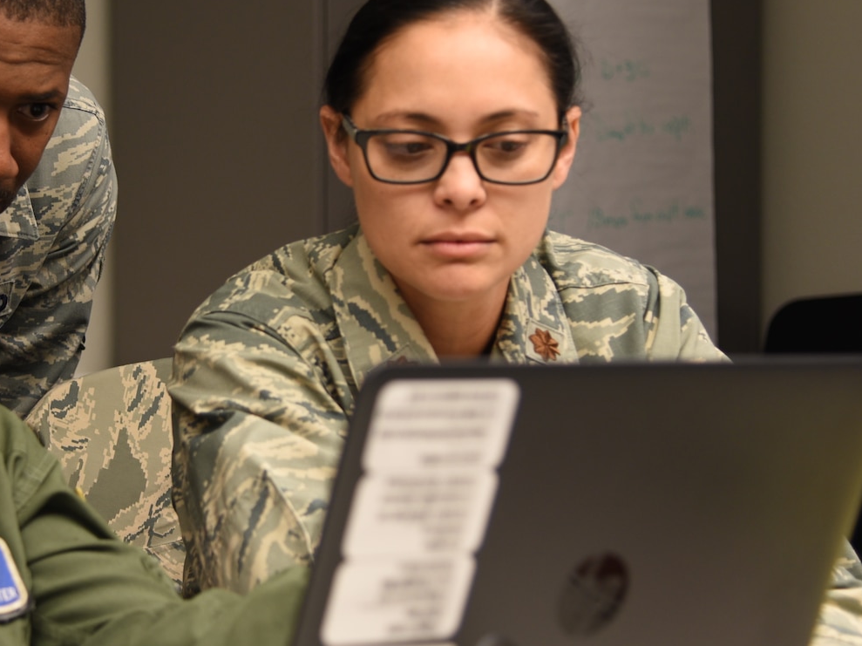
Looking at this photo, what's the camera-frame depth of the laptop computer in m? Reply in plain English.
The range from the camera to the laptop computer is 1.13 metres.
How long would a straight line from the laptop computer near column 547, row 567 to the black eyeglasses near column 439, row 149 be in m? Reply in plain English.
The 3D distance between the laptop computer near column 547, row 567 and the black eyeglasses near column 439, row 149 comes to 0.61 metres.
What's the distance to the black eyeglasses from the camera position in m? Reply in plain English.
From the lens, the black eyeglasses are about 1.70 metres away.
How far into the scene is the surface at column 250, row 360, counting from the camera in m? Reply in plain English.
The surface at column 250, row 360 is at a depth of 1.74 metres.
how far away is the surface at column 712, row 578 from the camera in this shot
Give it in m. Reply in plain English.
Measured from the camera, the surface at column 712, row 578 is 1.19 metres away.
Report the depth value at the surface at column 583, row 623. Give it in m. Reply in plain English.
The camera sees the surface at column 583, row 623 at a depth of 1.15 metres.
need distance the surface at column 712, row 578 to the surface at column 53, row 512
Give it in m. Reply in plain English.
The 3D distance between the surface at column 712, row 578 and the surface at column 53, row 512 comes to 0.51 metres.
